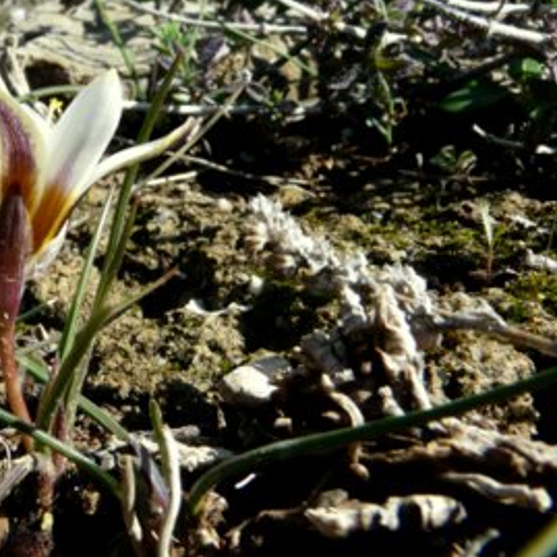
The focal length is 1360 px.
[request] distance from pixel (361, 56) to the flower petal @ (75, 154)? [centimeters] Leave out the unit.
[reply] 14.3
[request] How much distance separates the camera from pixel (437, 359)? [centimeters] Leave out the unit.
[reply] 25.2
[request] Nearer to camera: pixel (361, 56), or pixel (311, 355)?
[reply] pixel (311, 355)
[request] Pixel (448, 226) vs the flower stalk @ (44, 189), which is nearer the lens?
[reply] flower stalk @ (44, 189)
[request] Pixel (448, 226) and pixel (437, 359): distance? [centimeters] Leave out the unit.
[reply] 6.1
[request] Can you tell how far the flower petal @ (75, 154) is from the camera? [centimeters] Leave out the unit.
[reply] 21.7
